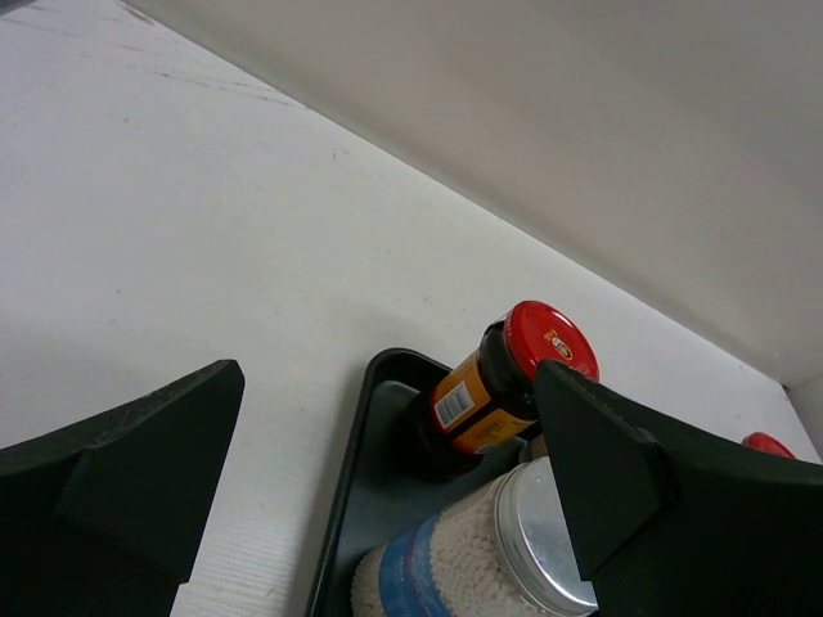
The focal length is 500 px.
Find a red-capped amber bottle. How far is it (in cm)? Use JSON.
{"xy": [481, 405], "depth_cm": 30.3}
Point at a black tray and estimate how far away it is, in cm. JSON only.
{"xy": [381, 501], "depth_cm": 32.8}
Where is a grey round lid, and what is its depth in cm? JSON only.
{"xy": [533, 534], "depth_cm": 18.6}
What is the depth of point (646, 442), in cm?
8.3
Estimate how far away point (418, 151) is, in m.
0.619
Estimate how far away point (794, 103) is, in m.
0.532
